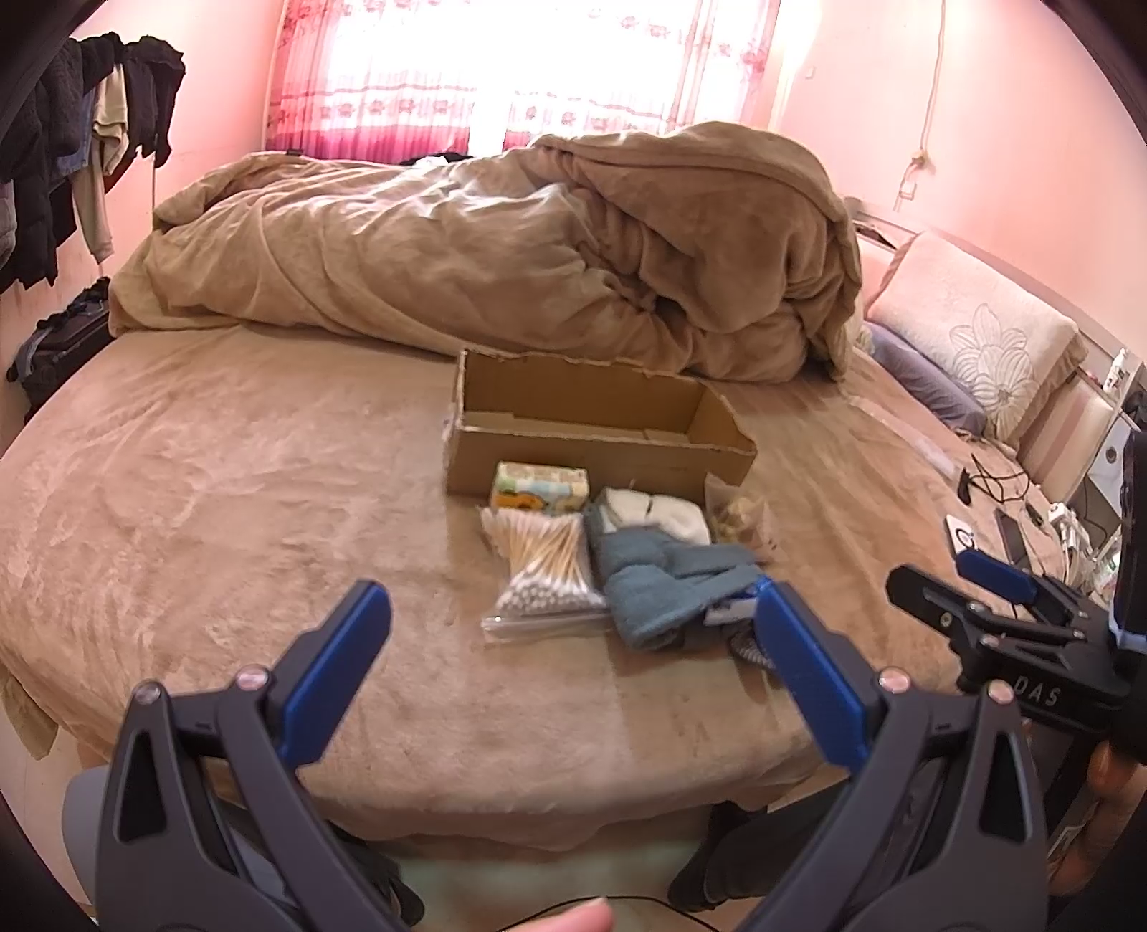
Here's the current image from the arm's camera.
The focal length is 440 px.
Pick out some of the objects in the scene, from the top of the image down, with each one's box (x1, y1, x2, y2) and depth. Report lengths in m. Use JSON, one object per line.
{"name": "brown blanket", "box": [112, 123, 860, 382], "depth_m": 0.433}
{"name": "purple pillow", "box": [866, 322, 987, 436], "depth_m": 0.882}
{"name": "cardboard box", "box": [446, 350, 757, 504], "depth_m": 0.455}
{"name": "clear plastic bag", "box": [704, 473, 779, 564], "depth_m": 0.338}
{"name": "white folded cloth", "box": [601, 488, 712, 546], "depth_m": 0.321}
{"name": "blue-gray cloth", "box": [585, 505, 760, 650], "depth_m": 0.261}
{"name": "clear plastic bag", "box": [480, 508, 611, 642], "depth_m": 0.261}

